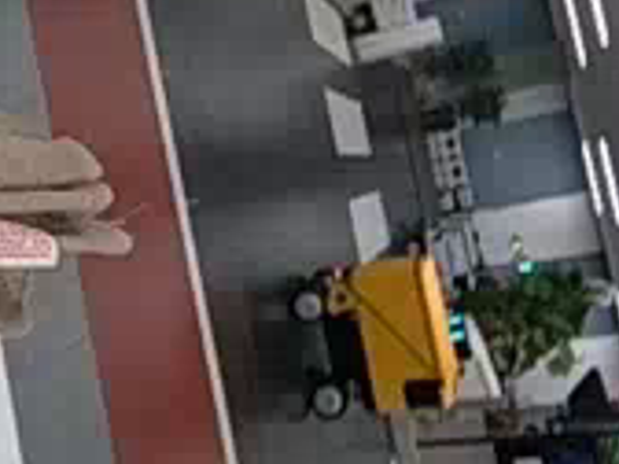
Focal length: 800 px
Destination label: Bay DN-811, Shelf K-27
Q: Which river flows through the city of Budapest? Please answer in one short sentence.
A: The Danube flows through Budapest.
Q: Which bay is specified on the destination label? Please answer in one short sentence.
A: The label specifies bay DN-811.
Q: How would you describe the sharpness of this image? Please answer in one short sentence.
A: The image is rather blurry and lacks fine detail.
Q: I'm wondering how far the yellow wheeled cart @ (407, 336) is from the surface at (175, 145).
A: 1.63 metres
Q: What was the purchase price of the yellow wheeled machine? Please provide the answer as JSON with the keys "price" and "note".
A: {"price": null, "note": "The price cannot be determined from the photo."}
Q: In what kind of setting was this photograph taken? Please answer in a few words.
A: An indoor space with marked flooring
